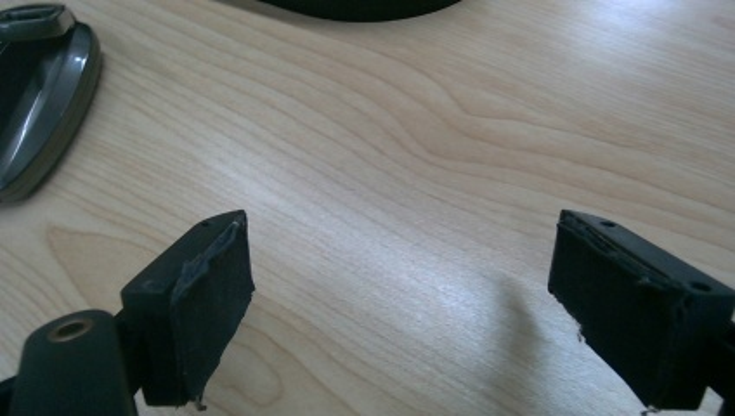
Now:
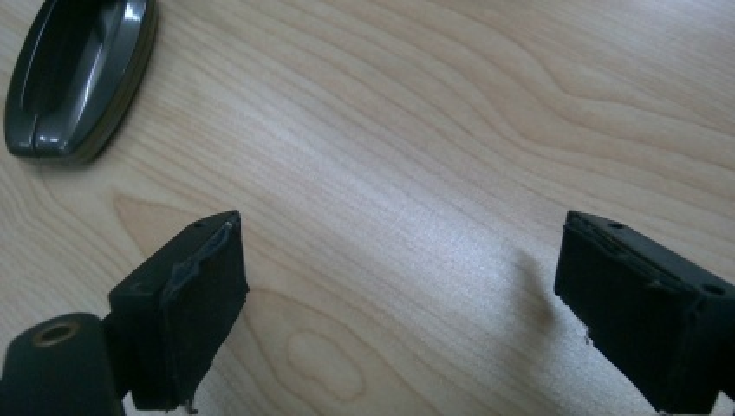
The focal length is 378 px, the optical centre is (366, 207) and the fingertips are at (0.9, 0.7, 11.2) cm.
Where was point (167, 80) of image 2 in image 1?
[107, 121]
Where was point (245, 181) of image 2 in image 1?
[175, 207]
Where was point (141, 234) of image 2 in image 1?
[71, 262]
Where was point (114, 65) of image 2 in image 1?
[53, 107]
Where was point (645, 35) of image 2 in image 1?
[533, 63]
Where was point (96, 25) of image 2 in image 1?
[36, 74]
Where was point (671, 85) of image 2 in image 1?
[557, 104]
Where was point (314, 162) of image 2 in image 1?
[241, 186]
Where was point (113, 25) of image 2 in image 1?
[54, 73]
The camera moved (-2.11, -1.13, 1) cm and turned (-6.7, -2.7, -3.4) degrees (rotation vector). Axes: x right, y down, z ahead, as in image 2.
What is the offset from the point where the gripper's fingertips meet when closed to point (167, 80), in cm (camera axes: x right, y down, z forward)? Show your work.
Match in image 1: (107, 121)
Lens distortion: small
Corrected for the turn = (107, 121) rotated by (6.7, 2.7, 3.4) degrees = (130, 61)
Parallax in x = 130 - 167 = -37 px
Pixels from centre = 130 - 366 = -236 px
Depth = (focal length * move right - pixels from centre * move ahead) / parallax = (378 * (-2.11) - (-236) * 1) / (-37) = (-797.58 - (-236)) / (-37) = -561.58 / (-37) = 15.2 cm
Right of the camera = (x - centre x) * depth / focal length = (167 - 366) * 15.2 / 378 = -8.0 cm
Down from the camera = (y - centre y) * depth / focal length = (80 - 207) * 15.2 / 378 = -5.1 cm
Offset = (right, down, depth) - fingertips = (-8.0, -5.1, 15.2) - (0.9, 0.7, 11.2) = (-8.9, -5.8, 4.0) cm
Between the fingers? no
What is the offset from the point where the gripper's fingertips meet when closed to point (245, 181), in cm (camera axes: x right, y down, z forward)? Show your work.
Match in image 1: (175, 207)
Lens distortion: small
Corrected for the turn = (175, 207) rotated by (6.7, 2.7, 3.4) degrees = (197, 152)
Parallax in x = 197 - 245 = -48 px
Pixels from centre = 197 - 366 = -169 px
Depth = (focal length * move right - pixels from centre * move ahead) / parallax = (378 * (-2.11) - (-169) * 1) / (-48) = (-797.58 - (-169)) / (-48) = -628.58 / (-48) = 13.1 cm
Right of the camera = (x - centre x) * depth / focal length = (245 - 366) * 13.1 / 378 = -4.2 cm
Down from the camera = (y - centre y) * depth / focal length = (181 - 207) * 13.1 / 378 = -0.9 cm
Offset = (right, down, depth) - fingertips = (-4.2, -0.9, 13.1) - (0.9, 0.7, 11.2) = (-5.1, -1.6, 1.9) cm
Between the fingers? no
